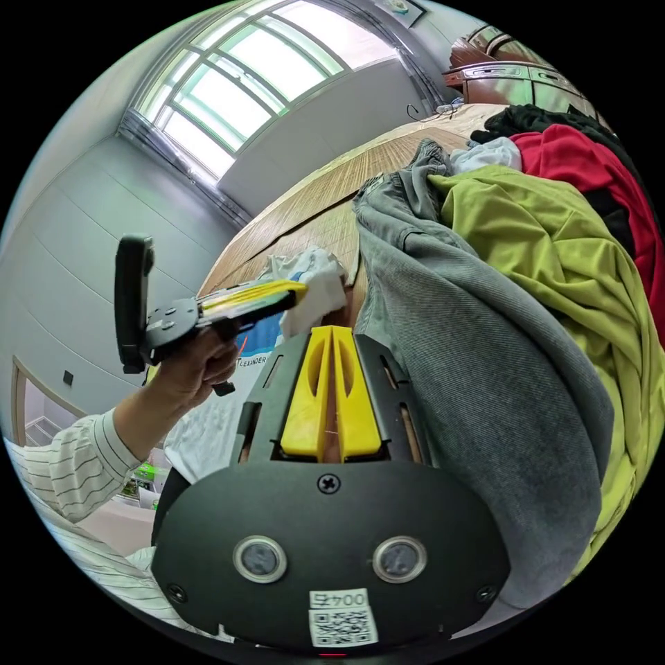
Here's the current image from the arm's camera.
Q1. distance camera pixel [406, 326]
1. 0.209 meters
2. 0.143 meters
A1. 2. 0.143 meters

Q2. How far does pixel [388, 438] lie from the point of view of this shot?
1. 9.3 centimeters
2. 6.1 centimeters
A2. 2. 6.1 centimeters

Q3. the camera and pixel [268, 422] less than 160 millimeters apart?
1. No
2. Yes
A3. 2. Yes

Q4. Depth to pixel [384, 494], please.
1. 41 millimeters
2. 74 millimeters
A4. 1. 41 millimeters

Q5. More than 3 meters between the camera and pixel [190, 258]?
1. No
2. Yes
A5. 1. No

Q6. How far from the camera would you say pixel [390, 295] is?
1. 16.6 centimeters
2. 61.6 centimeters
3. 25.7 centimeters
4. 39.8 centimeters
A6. 1. 16.6 centimeters

